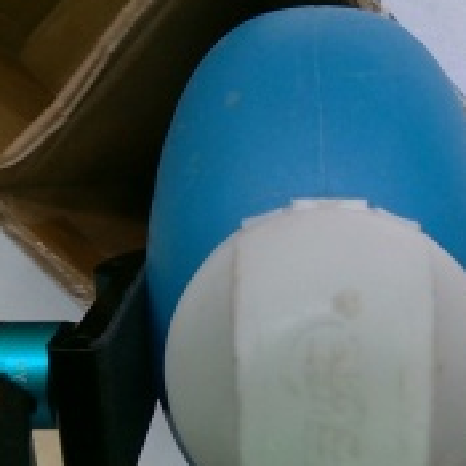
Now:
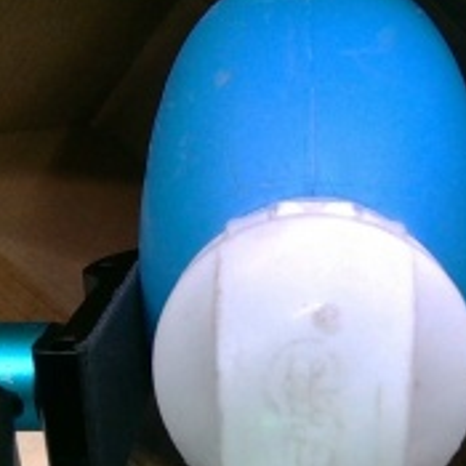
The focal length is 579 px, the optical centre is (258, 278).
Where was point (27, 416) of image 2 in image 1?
on the gripper
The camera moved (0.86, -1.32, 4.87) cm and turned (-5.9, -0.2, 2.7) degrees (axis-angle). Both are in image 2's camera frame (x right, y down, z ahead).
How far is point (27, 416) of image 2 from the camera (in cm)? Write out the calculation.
Match in image 1: it moves with the camera, so can't triangulate
Depth ≈ 7.5 cm
